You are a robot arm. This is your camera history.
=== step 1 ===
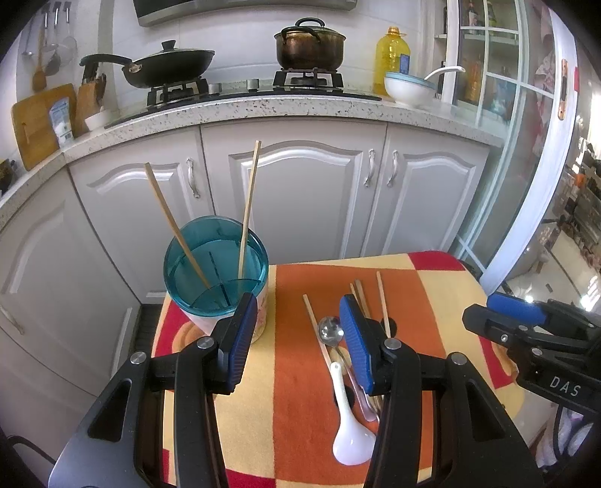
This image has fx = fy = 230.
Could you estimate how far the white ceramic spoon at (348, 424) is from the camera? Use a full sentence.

Along the camera's viewing axis, the white ceramic spoon at (348, 424) is 8.1 inches out.

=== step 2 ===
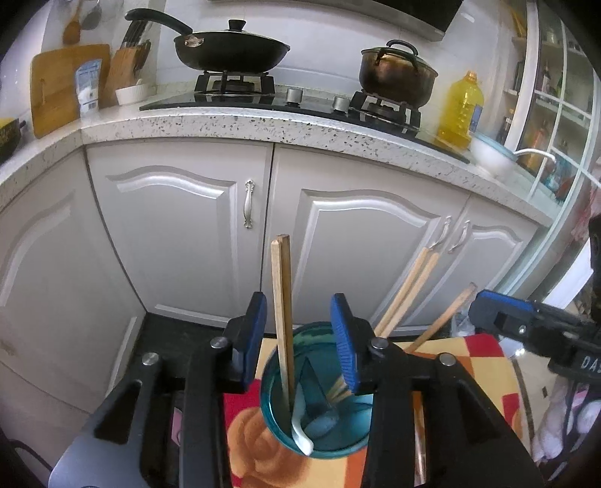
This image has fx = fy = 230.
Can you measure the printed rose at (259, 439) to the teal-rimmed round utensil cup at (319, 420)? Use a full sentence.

The 3D distance between the printed rose at (259, 439) and the teal-rimmed round utensil cup at (319, 420) comes to 4.5 inches.

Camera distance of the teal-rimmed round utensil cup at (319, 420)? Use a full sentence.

Judging by eye, the teal-rimmed round utensil cup at (319, 420) is 6.4 inches from the camera.

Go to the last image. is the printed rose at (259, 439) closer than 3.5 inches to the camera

No.

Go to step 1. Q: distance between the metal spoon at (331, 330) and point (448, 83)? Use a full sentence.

The Euclidean distance from the metal spoon at (331, 330) to point (448, 83) measures 42.4 inches.

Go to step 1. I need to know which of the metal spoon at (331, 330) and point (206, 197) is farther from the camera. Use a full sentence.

Between the metal spoon at (331, 330) and point (206, 197), the greater distance from the camera belongs to point (206, 197).

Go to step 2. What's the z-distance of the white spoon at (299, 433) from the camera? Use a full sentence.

The distance between the lens and the white spoon at (299, 433) is 5.2 inches.

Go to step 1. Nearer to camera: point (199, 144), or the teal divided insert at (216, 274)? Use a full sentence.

Point (199, 144) and the teal divided insert at (216, 274) differ in depth, and the closer of them is the teal divided insert at (216, 274).

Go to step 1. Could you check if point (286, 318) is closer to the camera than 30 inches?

Yes.

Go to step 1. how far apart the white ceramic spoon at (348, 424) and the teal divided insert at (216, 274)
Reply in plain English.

Straight-line distance, the white ceramic spoon at (348, 424) to the teal divided insert at (216, 274): 9.9 inches.

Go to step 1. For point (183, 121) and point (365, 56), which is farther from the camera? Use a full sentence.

Of point (183, 121) and point (365, 56), the one farther from the camera is point (365, 56).

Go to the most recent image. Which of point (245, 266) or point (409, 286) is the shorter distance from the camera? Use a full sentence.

Looking at point (245, 266) and point (409, 286), the camera sits closer to point (409, 286).

